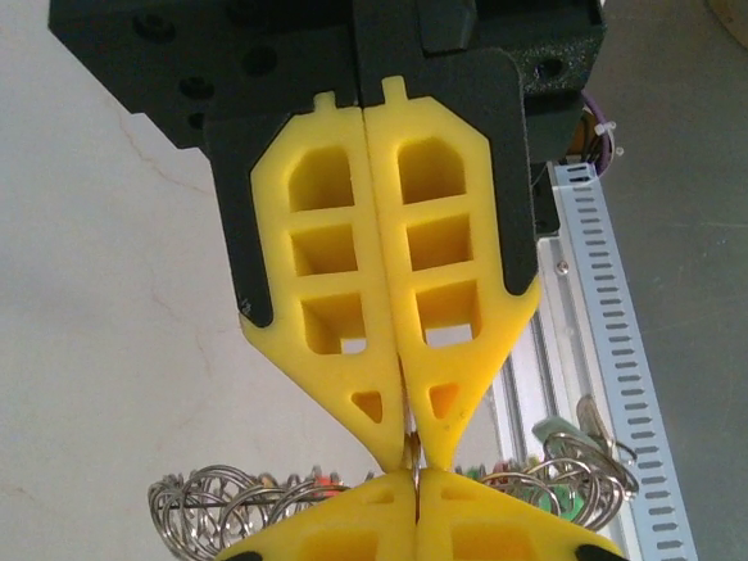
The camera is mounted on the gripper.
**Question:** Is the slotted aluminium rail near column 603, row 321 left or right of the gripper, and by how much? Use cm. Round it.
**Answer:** Just about 15 centimeters to the right.

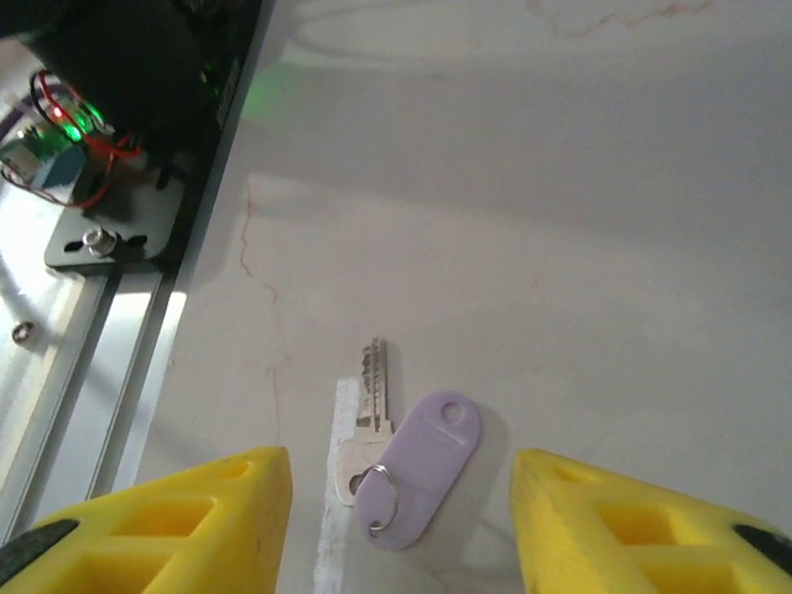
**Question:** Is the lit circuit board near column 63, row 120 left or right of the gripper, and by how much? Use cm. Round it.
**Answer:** Just about 17 centimeters to the left.

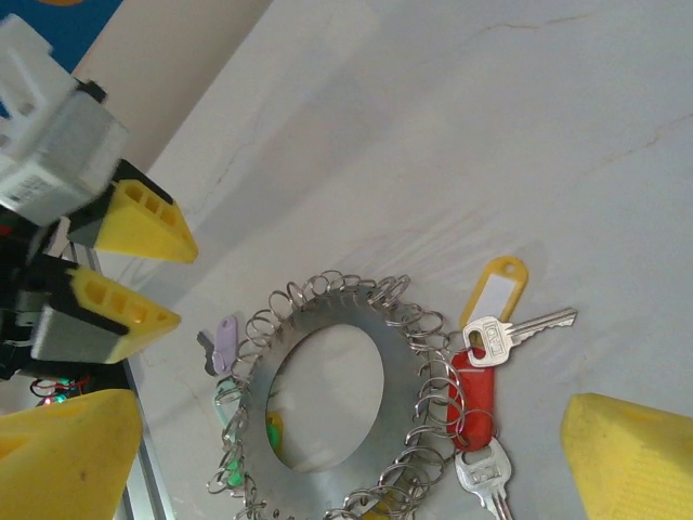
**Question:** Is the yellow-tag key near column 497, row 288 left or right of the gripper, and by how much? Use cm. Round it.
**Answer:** Just about 8 centimeters to the right.

